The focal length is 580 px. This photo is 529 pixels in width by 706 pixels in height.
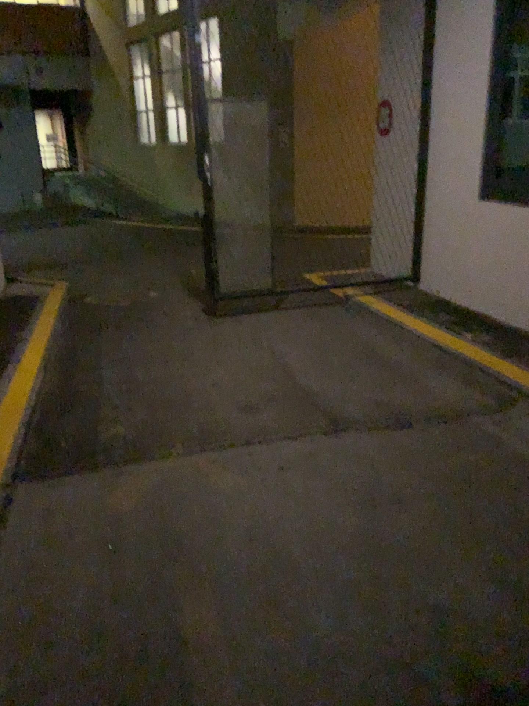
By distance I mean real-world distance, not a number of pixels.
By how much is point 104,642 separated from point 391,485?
1.43 metres

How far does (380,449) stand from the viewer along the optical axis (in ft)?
10.1

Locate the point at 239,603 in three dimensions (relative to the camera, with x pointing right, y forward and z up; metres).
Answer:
(-0.08, 2.02, -0.90)

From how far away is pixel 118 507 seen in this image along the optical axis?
2.66 meters

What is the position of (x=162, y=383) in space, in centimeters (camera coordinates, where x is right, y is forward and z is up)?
(-71, 410, -27)

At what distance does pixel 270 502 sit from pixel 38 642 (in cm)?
110

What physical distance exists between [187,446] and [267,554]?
1.08 m

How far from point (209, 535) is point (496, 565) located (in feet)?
3.66

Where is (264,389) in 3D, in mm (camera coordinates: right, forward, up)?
(8, 3951, -295)

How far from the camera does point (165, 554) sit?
91.0 inches

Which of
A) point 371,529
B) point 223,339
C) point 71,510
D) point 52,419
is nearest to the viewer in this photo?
point 371,529

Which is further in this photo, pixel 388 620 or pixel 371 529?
pixel 371 529

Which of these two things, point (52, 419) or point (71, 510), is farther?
point (52, 419)

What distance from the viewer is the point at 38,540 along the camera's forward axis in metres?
2.45

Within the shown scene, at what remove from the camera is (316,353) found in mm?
4562

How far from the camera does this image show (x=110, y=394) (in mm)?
3951

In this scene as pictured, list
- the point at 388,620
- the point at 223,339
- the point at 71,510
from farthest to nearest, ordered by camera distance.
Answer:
the point at 223,339 > the point at 71,510 > the point at 388,620

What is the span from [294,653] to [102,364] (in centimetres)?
310

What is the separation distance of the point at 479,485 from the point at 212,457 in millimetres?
1336

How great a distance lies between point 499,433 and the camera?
3.26m

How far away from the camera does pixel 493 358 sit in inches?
164

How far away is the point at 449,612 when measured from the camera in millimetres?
1943
